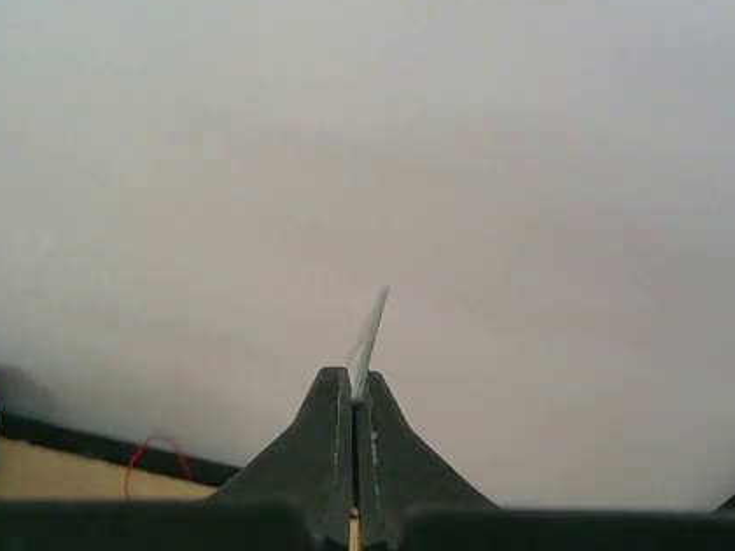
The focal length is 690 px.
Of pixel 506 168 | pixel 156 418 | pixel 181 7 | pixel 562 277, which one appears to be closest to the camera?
pixel 181 7

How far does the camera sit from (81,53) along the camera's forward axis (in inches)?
16.86

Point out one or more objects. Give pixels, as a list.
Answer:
- thin pale strip [370,326]

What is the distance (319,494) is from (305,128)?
387 mm

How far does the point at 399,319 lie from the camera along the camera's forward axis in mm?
546

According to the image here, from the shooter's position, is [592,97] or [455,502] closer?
[455,502]

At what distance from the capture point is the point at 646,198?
1.467 ft

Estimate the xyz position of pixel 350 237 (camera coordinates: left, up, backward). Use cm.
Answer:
(1.6, 2.9, -49.8)

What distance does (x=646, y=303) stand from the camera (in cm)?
50.5

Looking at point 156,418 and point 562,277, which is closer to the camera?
point 562,277

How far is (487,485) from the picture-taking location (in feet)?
2.261

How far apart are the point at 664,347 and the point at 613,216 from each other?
0.453 ft

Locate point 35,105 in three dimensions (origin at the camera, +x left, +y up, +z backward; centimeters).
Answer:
(22.4, 11.4, -45.7)

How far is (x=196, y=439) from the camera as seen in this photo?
69.8cm

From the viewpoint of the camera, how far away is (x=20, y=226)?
530mm

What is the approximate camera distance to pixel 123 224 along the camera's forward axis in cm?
51.6

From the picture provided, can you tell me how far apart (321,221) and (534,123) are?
162 mm

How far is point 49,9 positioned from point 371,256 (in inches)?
10.18
